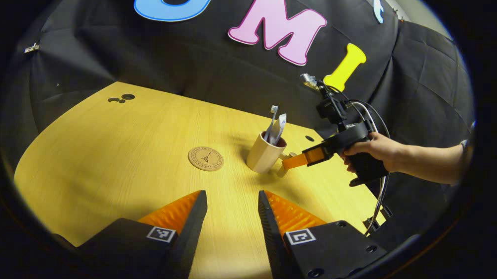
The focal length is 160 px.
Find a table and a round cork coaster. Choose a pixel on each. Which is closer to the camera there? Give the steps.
Table: at (117, 164), depth ≈ 25.9 cm
Round cork coaster: at (206, 158), depth ≈ 38.9 cm
Compare the depths: 25.9 < 38.9
Closer: table
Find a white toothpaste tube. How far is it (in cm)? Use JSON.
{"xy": [281, 126], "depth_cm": 38.5}
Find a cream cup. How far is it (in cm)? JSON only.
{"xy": [264, 155], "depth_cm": 38.5}
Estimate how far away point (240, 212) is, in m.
0.277
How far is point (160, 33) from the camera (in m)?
0.437
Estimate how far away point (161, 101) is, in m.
0.573
